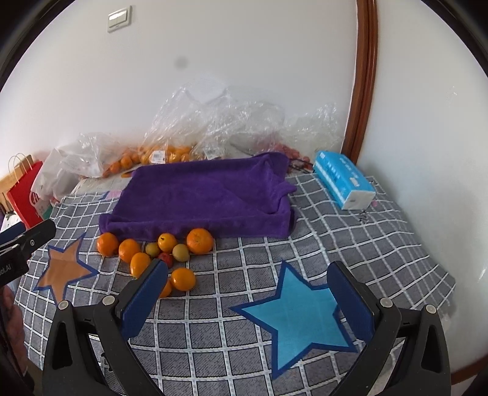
Answer with the object that is smaller in real life, the oval orange fruit at x=199, y=239 or the blue tissue pack. Return JSON.
Answer:
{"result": "oval orange fruit"}
Which side of the image would the oval orange fruit at x=199, y=239 move toward on its way to the blue tissue pack, the left or the right? Return JSON.
Answer:
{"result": "right"}
Direction check: does moving the purple towel at x=226, y=197 to the blue tissue pack mean going left or right in the image? Return JSON.
Answer:
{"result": "right"}
